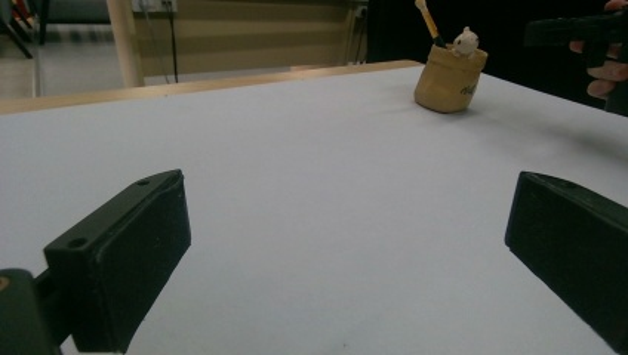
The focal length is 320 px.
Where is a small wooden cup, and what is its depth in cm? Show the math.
Location: (451, 76)
Edges: (437, 111), (457, 56)
Size in pixels = sqrt((457 - 437)**2 + (111 - 56)**2) = 59 px
Actual size ~ 7.2 cm
Distance from the camera = focal length * actual size / size in pixels = 320 * 7.2 / 59 = 39.1 cm
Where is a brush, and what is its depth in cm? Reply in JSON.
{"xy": [437, 40], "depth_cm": 41.2}
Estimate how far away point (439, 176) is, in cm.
29.5
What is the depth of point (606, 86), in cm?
36.3
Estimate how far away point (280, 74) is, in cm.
57.3
